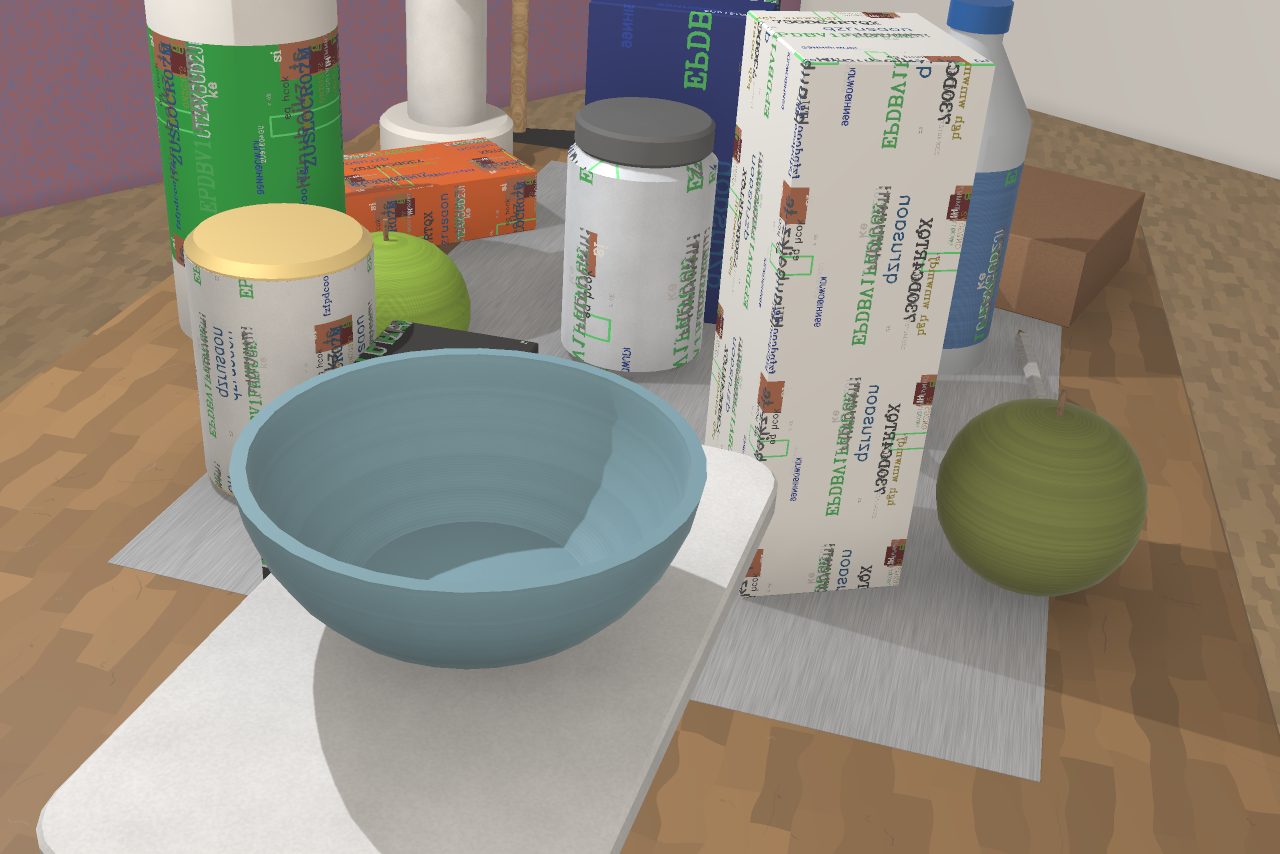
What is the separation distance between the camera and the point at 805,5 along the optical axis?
4823 mm

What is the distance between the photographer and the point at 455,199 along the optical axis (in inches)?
32.89

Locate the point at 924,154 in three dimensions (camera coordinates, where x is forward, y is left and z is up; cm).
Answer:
(47.2, -9.6, 9.2)

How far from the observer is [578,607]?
9.63 inches

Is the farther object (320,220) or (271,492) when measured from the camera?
(320,220)

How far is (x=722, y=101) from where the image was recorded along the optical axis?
711mm

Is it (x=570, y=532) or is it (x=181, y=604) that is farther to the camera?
(x=181, y=604)

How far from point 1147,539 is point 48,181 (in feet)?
9.91

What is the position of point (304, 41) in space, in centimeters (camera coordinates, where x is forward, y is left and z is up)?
(64.7, 15.5, 17.8)

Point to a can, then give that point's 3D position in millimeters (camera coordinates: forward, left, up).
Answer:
[272,310], at (537, 141, 45)

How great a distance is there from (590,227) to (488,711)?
17.22 inches

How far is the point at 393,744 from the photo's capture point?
0.829 ft

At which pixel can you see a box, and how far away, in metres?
(841, 279), 0.489 metres

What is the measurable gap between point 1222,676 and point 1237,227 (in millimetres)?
3321

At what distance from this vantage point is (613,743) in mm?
257

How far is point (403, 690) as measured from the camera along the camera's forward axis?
0.871ft

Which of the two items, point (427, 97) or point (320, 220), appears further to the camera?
point (427, 97)

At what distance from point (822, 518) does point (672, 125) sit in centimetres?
22.5

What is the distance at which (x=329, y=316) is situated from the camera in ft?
1.80
